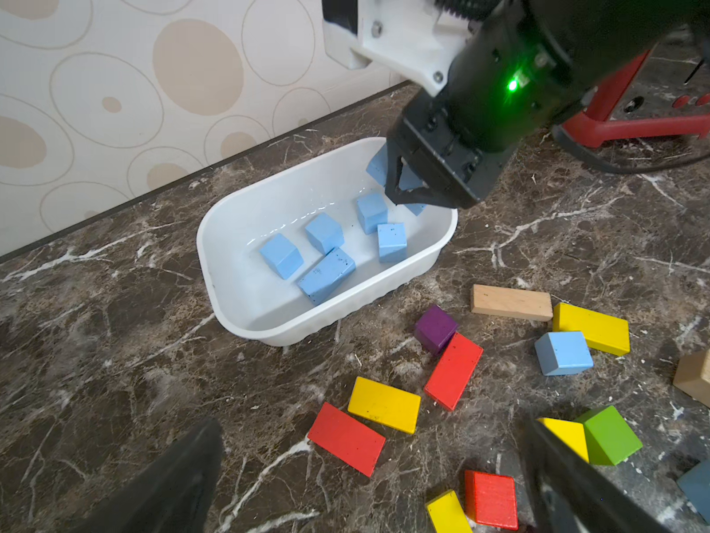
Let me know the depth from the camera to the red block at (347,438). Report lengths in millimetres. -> 249 mm
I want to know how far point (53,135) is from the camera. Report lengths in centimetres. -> 37.3 cm
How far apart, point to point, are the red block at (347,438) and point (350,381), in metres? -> 0.048 m
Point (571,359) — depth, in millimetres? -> 244 mm
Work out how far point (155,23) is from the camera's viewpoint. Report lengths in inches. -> 13.7 in
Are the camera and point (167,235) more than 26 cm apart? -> yes
